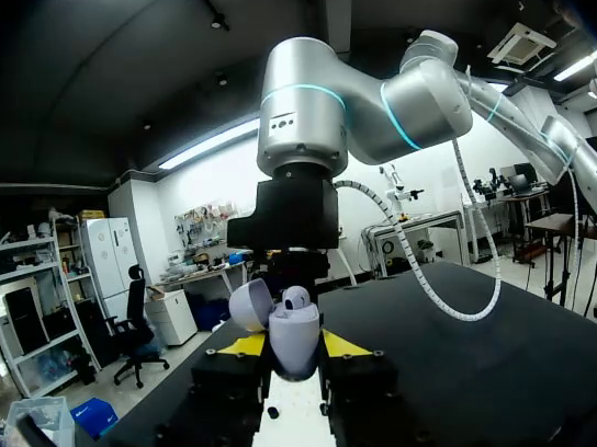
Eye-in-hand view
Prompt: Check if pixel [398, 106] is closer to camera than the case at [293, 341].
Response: no

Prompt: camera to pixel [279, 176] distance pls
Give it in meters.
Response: Approximately 0.218 m.

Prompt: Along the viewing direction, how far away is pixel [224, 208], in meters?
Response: Roughly 3.284 m from the viewpoint.

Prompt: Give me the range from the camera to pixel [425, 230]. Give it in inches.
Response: I'd estimate 112.8 in.

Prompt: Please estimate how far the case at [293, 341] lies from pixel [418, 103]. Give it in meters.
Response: Approximately 0.251 m.

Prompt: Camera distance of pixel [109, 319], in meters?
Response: Close to 1.677 m.

